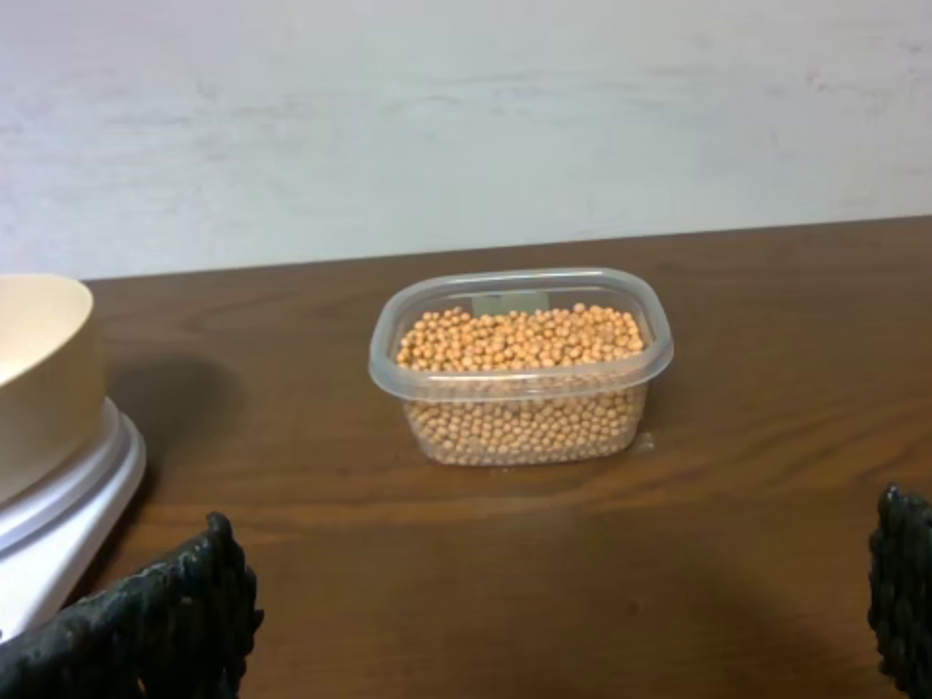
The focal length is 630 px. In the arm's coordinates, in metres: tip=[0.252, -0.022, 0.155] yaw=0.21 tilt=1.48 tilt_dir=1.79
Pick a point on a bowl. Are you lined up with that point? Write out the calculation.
Bowl: at (26, 379)
Spot straight below the gripper: below the image
Error right in the image ≈ -0.225 m
Error up in the image ≈ 0.158 m
Image right, in the arm's axes = (cos(yaw), sin(yaw)) = (cos(0.21), sin(0.21)) = (0.978, 0.208)
Image up, in the arm's axes = (-sin(yaw), cos(yaw)) = (-0.208, 0.978)
Move = error right * image right + error up * image up = -0.225 * (0.978, 0.208) + 0.158 * (-0.208, 0.978) = (-0.253, 0.108) m
Target = tip + move = (0.252, -0.022) + (-0.253, 0.108) = (-0.001, 0.086) m
Distance to move = sqrt((-0.253)^2 + 0.108^2) = 0.275 m
Lined up (within 0.02 m)? 0.275 >= 0.02, so no
